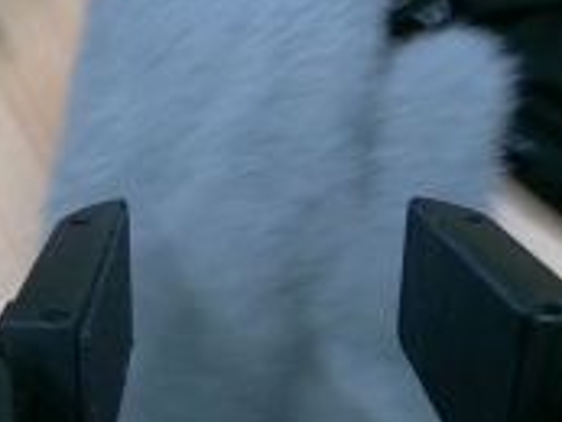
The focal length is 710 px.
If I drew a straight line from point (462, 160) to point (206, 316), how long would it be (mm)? 82 millimetres
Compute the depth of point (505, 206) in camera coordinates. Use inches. 8.4 inches
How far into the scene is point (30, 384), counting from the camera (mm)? 69 millimetres
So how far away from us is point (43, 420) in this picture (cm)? 7.0 centimetres
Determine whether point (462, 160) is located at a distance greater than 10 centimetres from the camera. Yes
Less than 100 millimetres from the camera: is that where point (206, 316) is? No
